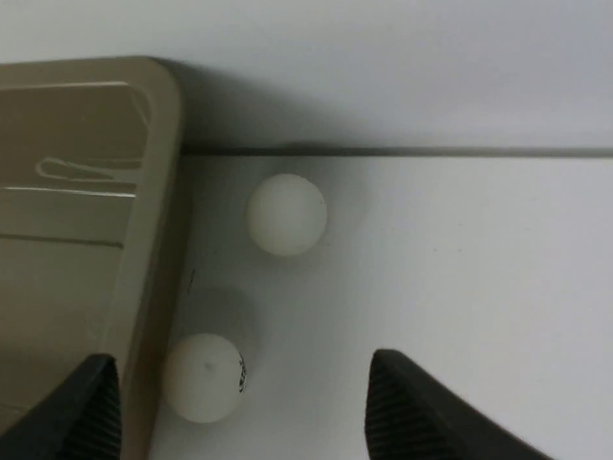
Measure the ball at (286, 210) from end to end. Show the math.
Real size: about 3.8 cm
Endpoints: (286, 173), (286, 255)
Size in the image = 255 - 173 = 82 px
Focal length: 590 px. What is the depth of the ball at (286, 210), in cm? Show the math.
Depth = focal length * real size / size in the image = 590 * 3.8 / 82 = 27.3 cm
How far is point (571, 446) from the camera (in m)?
0.23
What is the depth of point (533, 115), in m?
0.26
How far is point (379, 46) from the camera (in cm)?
23.0
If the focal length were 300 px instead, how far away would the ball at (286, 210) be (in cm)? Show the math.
Depth = focal length * real size / size in the image = 300 * 3.8 / 82 = 13.9 cm
